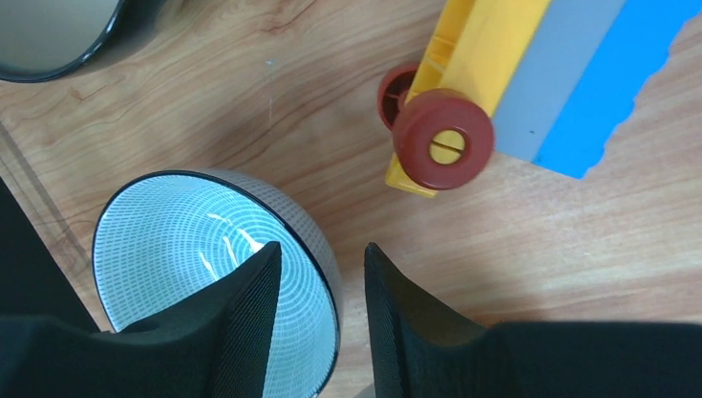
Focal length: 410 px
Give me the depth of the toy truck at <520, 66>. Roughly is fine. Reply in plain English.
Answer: About 0.12 m from the camera.
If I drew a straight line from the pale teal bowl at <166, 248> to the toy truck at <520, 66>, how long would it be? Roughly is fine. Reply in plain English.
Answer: Approximately 0.16 m.
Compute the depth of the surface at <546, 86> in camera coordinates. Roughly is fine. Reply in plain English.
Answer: It's 0.12 m away.
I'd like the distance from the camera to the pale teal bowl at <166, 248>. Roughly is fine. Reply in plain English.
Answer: The depth is 0.19 m.
